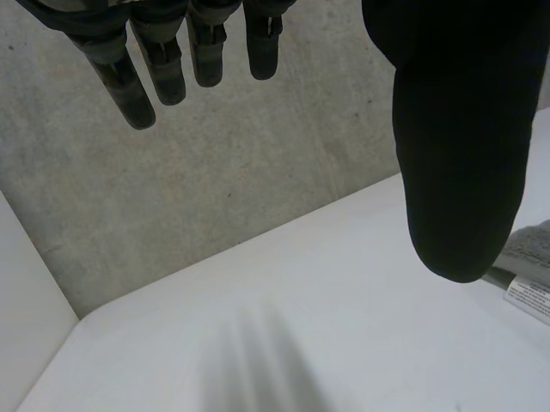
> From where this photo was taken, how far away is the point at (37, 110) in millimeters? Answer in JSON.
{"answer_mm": 578}
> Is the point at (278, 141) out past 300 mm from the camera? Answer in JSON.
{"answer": true}
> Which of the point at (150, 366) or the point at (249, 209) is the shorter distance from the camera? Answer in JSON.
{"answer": "point at (150, 366)"}
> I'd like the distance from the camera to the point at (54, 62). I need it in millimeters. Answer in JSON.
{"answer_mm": 571}
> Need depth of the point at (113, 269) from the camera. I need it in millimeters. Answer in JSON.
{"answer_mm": 651}
